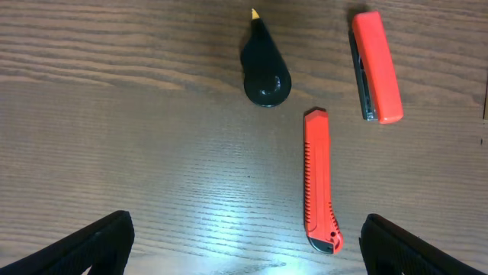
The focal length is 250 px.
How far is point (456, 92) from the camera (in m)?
0.26
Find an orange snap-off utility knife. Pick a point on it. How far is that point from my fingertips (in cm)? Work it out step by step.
Where the fingertips would meet: at (243, 225), depth ≈ 9.5 cm
Orange snap-off utility knife: at (324, 234), depth ≈ 25.3 cm
Ahead = object depth - fingertip depth = 25.3 - 9.5 = 15.8 cm
Right of the fingertips ≈ 8.2 cm
Down from the fingertips ≈ 6.5 cm
Straight-line distance = √(ahead² + right² + down²) = √(15.8² + 8.2² + 6.5²) = 19.0 cm
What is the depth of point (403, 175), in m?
0.26
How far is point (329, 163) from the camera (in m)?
0.25
